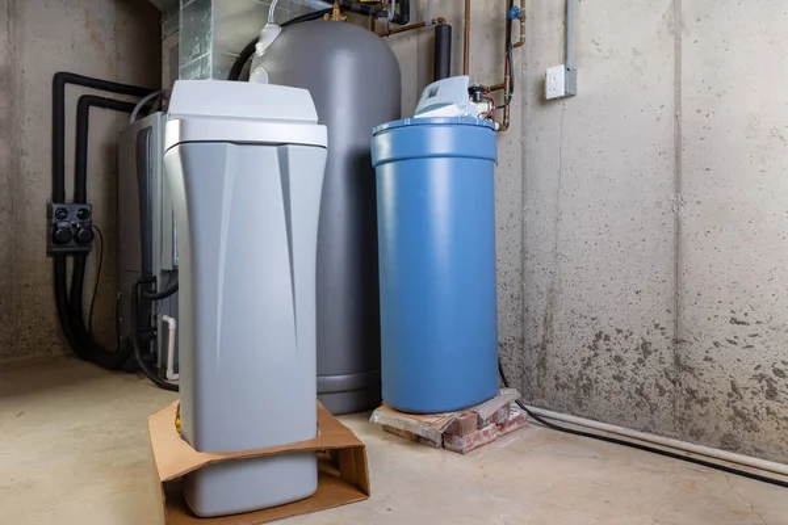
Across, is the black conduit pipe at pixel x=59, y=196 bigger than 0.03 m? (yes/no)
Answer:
Yes.
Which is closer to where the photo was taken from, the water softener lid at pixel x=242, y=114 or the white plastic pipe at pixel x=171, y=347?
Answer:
The water softener lid, it seems.
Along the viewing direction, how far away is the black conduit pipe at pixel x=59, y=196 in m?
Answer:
The camera is 3.67 m from the black conduit pipe at pixel x=59, y=196.
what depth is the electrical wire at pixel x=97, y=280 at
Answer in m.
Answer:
The electrical wire at pixel x=97, y=280 sits about 3.84 m away.
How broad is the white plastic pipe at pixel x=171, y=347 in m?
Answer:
roughly 0.03 m
